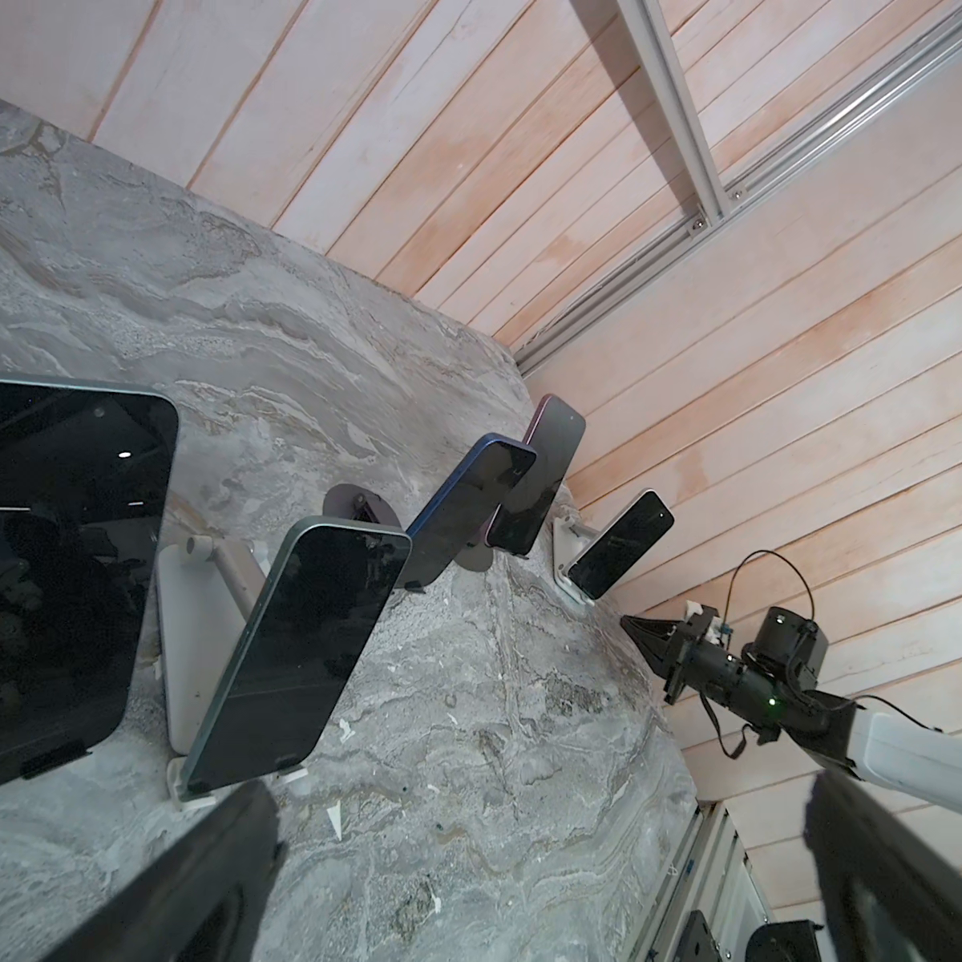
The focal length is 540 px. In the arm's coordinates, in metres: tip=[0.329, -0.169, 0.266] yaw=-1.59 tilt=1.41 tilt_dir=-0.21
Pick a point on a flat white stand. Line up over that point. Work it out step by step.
Flat white stand: at (174, 650)
Going straight down, the gripper lands: below the picture
Offset right in the picture ≈ -0.014 m
Offset up in the picture ≈ 0.134 m
Picture right, in the arm's axes = (cos(yaw), sin(yaw)) = (cos(-1.59), sin(-1.59)) = (-0.019, -1.000)
Picture up, in the arm's axes = (-sin(yaw), cos(yaw)) = (1.000, -0.019)
Move = offset right * picture right + offset up * picture up = -0.014 * (-0.019, -1.000) + 0.134 * (1.000, -0.019) = (0.134, 0.011) m
New position = tip + move = (0.329, -0.169) + (0.134, 0.011) = (0.463, -0.158) m
Length of the move = sqrt(0.134^2 + 0.011^2) = 0.134 m
Already lined up (within 0.02 m)? 0.134 >= 0.02, so no
